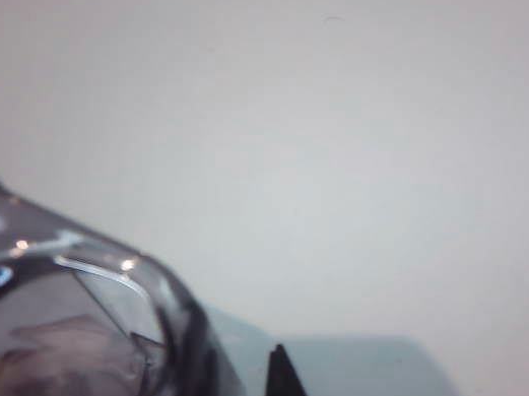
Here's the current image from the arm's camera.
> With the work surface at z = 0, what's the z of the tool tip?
4.7 cm
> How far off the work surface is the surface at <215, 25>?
0.0 cm
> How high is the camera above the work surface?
14.6 cm
